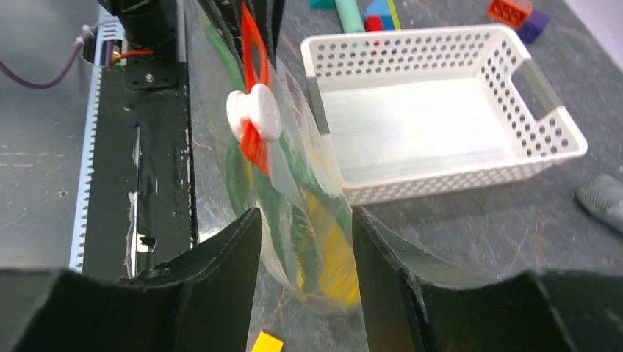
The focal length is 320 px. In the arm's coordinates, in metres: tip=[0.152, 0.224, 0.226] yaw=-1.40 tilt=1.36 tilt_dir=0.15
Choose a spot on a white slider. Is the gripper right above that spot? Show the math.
White slider: pixel (253, 115)
Spot straight below the gripper: (292, 282)
Gap right in the picture ≈ -0.023 m
Gap up in the picture ≈ 0.016 m
Picture right, in the arm's axes = (cos(yaw), sin(yaw)) = (cos(-1.40), sin(-1.40)) = (0.170, -0.985)
Picture up, in the arm's axes = (-sin(yaw), cos(yaw)) = (0.985, 0.170)
Move = gap right × picture right + gap up × picture up = -0.023 × (0.170, -0.985) + 0.016 × (0.985, 0.170) = (0.012, 0.025) m
New position = tip + move = (0.152, 0.224) + (0.012, 0.025) = (0.164, 0.249) m
Distance to move = √(0.012² + 0.025²) = 0.028 m
Lined up (within 0.02 m)? 0.028 ≥ 0.02, so no
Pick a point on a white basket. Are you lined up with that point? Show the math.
White basket: pixel (455, 176)
Spot straight below the gripper: (292, 282)
Gap right in the picture ≈ 0.169 m
Gap up in the picture ≈ 0.100 m
Picture right, in the arm's axes = (cos(yaw), sin(yaw)) = (cos(-1.40), sin(-1.40)) = (0.170, -0.985)
Picture up, in the arm's axes = (-sin(yaw), cos(yaw)) = (0.985, 0.170)
Move = gap right × picture right + gap up × picture up = 0.169 × (0.170, -0.985) + 0.100 × (0.985, 0.170) = (0.127, -0.149) m
New position = tip + move = (0.152, 0.224) + (0.127, -0.149) = (0.279, 0.075) m
Distance to move = √(0.127² + (-0.149)²) = 0.196 m
Lined up (within 0.02 m)? 0.196 ≥ 0.02, so no
